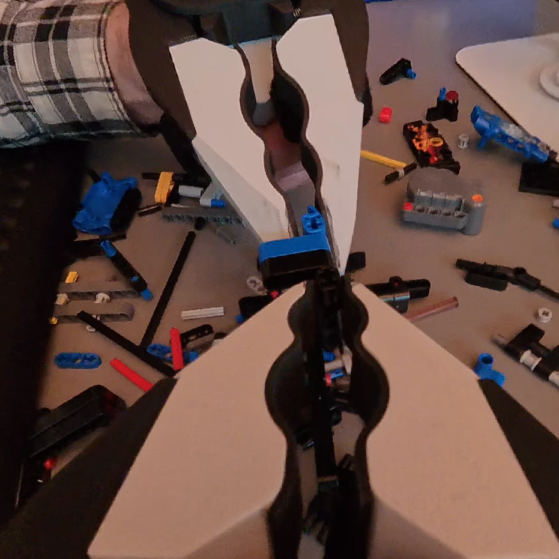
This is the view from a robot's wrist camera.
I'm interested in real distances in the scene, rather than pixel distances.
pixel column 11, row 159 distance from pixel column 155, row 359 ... 215 mm
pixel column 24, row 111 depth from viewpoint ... 344 mm
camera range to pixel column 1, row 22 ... 332 mm
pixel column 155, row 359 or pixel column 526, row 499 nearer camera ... pixel column 526, row 499
